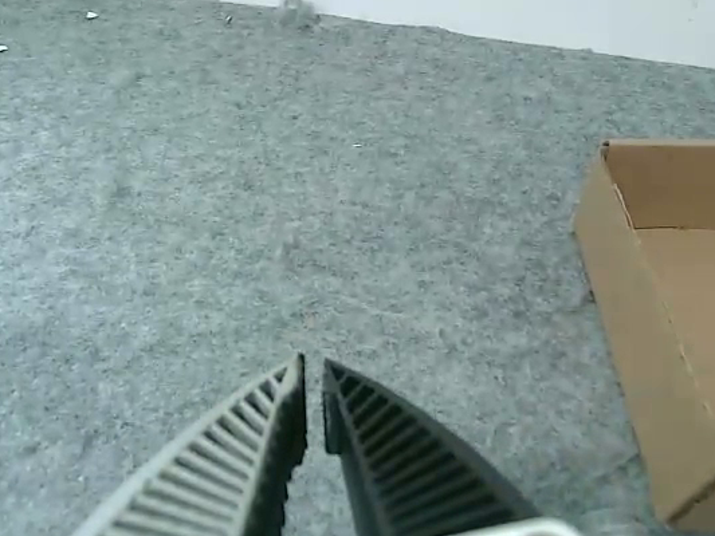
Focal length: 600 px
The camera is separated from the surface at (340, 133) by 40.5 cm.
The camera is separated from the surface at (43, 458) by 26.2 cm.
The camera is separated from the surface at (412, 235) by 34.9 cm.
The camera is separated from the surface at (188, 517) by 8.3 cm.
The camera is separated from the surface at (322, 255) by 33.8 cm.
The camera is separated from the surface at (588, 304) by 31.7 cm.
